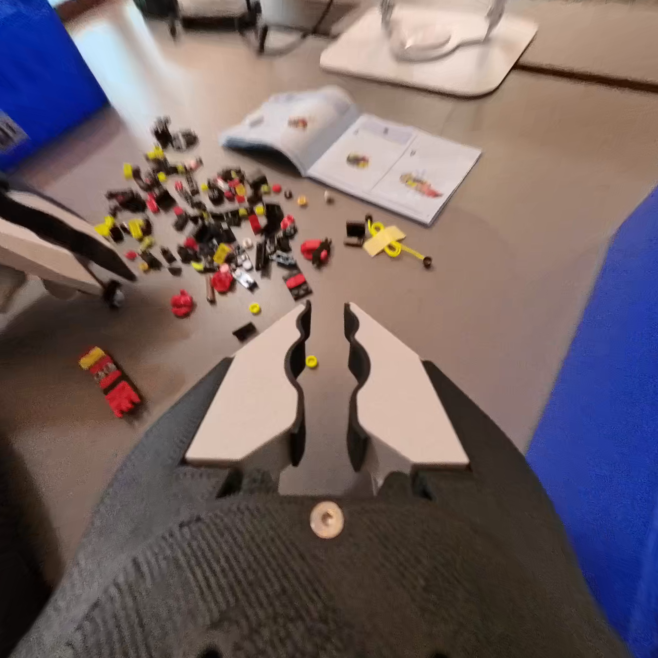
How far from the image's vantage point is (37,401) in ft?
0.681

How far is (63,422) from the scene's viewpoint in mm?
198

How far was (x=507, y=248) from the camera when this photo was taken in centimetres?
21.3

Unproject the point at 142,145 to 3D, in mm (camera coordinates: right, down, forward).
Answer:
(-226, -221, 333)

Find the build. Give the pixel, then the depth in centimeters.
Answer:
[107,381], 19.9 centimeters

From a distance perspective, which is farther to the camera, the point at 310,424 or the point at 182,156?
the point at 182,156

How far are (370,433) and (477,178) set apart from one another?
0.269 m

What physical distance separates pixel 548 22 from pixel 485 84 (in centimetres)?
15.6

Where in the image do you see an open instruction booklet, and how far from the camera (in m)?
(374, 160), 0.269 m

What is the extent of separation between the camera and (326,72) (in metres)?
0.353

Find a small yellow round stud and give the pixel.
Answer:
(311, 361)

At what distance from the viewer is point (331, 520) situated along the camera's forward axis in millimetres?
52

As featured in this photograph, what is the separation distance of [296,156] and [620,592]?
0.322 m

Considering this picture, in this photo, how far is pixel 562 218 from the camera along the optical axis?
218 mm

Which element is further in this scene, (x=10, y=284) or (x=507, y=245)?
(x=507, y=245)

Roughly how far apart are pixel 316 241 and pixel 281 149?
0.109 meters

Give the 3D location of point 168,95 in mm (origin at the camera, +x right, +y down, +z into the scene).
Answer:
(-219, -319, 377)

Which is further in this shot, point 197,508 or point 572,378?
point 572,378

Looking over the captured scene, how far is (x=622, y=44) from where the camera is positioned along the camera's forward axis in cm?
29.9

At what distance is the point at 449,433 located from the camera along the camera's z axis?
0.070 m
